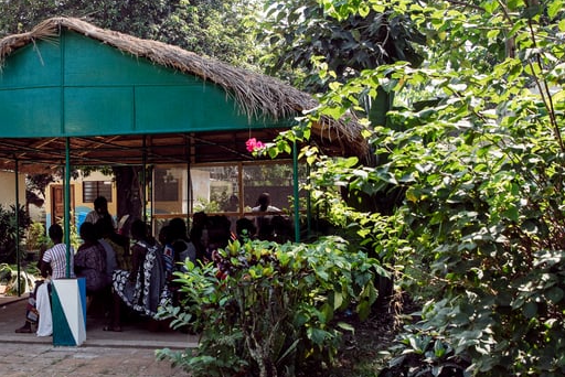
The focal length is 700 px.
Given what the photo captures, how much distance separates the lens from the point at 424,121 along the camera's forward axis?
11.3 feet

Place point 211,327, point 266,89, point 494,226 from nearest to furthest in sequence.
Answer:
point 494,226 → point 211,327 → point 266,89

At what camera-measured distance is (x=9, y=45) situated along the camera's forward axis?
7.53 meters

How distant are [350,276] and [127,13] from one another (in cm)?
1532

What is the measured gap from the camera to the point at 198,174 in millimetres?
13355

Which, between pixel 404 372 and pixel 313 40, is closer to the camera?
pixel 404 372

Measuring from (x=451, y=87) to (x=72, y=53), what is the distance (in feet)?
18.0

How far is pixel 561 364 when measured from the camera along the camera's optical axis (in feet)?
8.29

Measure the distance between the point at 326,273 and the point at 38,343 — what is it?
4252mm

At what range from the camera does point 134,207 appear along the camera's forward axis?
54.1 ft

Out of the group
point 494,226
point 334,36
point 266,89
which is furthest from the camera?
point 334,36

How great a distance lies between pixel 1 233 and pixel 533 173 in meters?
16.5

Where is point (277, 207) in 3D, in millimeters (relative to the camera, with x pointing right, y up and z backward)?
(-96, -351, -12632)

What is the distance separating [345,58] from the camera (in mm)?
10484

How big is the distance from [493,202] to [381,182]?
2.31 ft

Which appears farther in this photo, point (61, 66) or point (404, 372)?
point (61, 66)

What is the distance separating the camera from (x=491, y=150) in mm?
3088

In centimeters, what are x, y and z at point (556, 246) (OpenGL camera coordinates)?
(117, -25, -303)

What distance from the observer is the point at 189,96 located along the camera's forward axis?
7444 millimetres

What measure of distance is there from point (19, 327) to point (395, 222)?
657 centimetres

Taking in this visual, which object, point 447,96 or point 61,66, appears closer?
point 447,96

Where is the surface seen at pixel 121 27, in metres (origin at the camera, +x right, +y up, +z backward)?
(-4.36, 4.39, -18.75)

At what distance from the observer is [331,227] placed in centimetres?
1031
